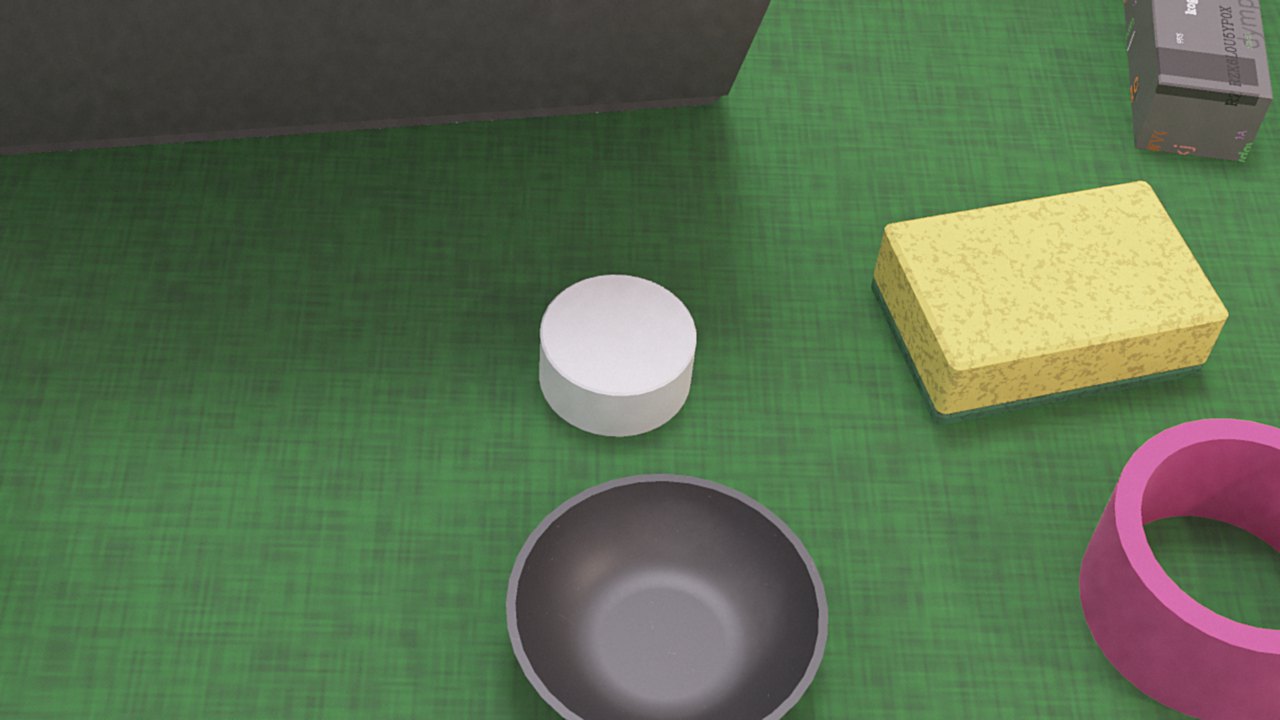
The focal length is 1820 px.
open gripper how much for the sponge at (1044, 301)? roughly 8.0 centimeters
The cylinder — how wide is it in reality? roughly 5.6 centimeters
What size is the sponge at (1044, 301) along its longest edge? roughly 12.0 centimeters
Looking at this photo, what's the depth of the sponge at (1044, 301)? roughly 67.9 centimeters
